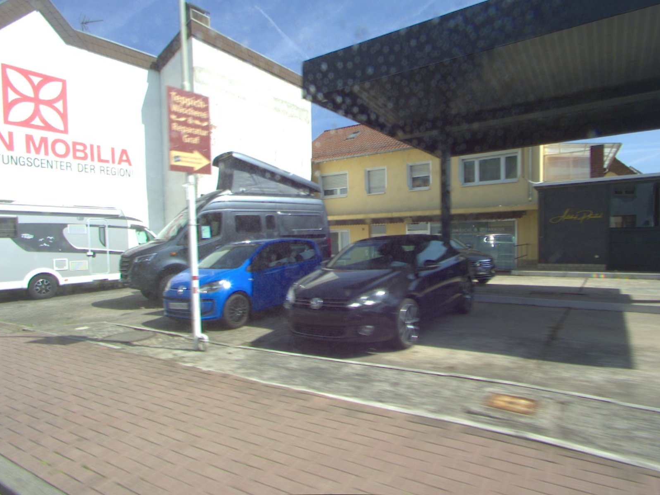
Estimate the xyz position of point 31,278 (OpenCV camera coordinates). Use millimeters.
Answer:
(-9164, 909, 12499)

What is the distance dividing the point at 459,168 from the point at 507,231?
12.2 feet

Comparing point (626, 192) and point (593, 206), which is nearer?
point (626, 192)

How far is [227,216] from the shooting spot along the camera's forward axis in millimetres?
11246

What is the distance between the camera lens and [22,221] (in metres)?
12.4

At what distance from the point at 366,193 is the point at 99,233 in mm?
12983

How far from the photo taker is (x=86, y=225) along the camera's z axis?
13754 millimetres

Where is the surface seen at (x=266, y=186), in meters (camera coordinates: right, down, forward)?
(-1.92, -1.78, 12.39)

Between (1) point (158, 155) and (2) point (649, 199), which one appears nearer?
(1) point (158, 155)

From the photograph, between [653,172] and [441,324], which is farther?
[653,172]

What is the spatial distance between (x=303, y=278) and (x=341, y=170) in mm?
17729

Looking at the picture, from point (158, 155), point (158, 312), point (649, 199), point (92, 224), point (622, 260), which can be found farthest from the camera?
point (649, 199)

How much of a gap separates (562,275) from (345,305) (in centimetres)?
1089

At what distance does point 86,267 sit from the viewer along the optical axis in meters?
13.7

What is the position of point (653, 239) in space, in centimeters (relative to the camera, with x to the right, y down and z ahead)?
(1003, -25, 1245)

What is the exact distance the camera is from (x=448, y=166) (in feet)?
63.9

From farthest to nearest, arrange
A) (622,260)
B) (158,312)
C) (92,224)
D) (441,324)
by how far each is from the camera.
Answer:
(92,224) > (622,260) > (158,312) > (441,324)

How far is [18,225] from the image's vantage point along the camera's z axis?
12262 mm

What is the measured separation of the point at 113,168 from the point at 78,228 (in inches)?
175

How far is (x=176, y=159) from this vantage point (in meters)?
5.74

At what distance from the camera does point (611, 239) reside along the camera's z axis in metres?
13.0

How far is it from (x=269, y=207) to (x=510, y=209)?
10529mm

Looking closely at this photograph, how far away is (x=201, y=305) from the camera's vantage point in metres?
7.04
